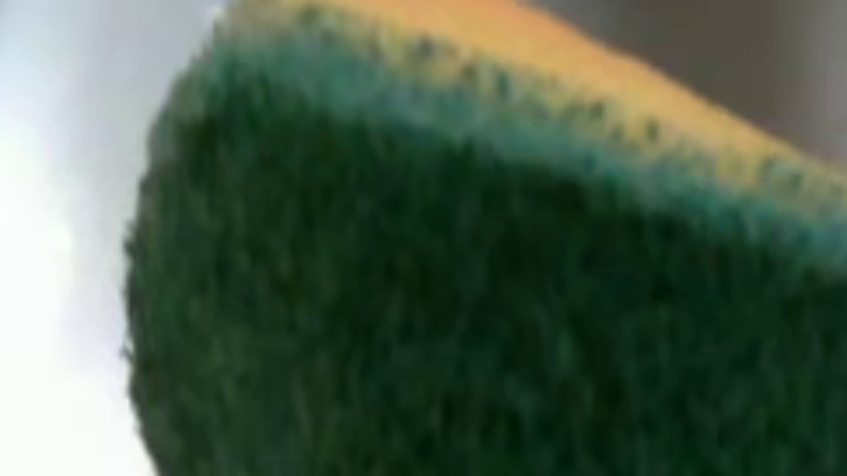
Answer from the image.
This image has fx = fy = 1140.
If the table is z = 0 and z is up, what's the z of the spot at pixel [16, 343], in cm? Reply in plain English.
Its height is 0.0 cm.
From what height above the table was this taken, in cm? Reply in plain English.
It's 15.5 cm up.
